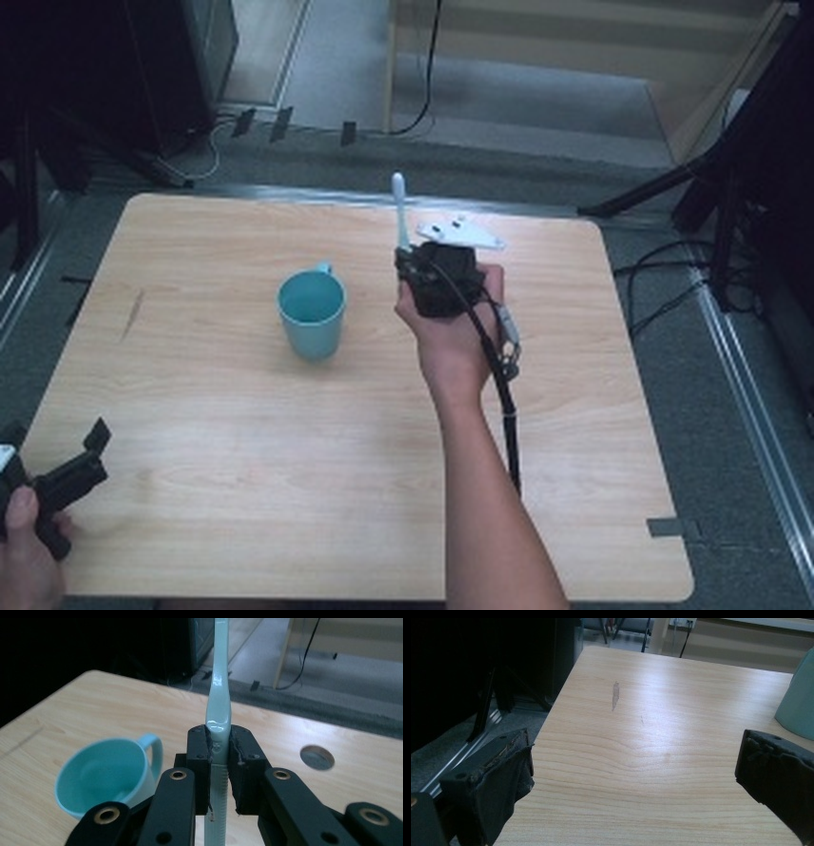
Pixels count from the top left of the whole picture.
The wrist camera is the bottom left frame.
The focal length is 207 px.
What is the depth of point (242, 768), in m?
0.075
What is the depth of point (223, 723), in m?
0.095
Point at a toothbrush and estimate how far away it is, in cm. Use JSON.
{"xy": [218, 713], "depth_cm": 9.6}
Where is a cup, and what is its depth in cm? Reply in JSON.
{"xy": [102, 782], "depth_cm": 24.8}
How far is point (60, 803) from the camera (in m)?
0.179
